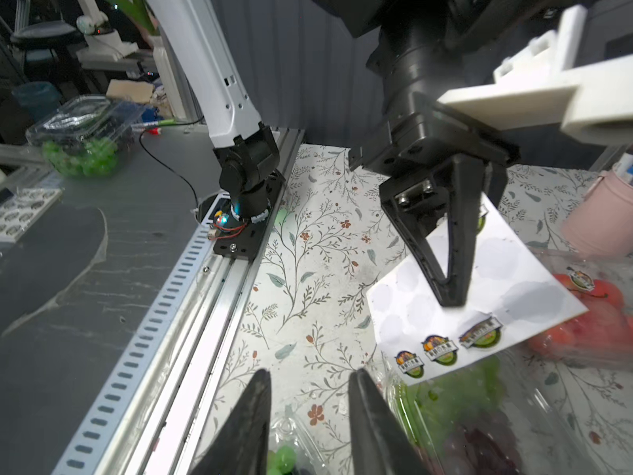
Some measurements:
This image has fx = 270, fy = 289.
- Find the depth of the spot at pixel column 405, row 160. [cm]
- I'd estimate 15.7 cm.
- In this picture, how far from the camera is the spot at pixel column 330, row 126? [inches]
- I'd say 27.0 in.
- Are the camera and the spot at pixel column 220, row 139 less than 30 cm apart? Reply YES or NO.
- NO
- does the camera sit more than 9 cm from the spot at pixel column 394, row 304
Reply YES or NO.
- YES
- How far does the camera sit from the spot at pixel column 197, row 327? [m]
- Close to 0.352 m.
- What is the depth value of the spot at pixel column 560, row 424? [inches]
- That's 11.5 in.
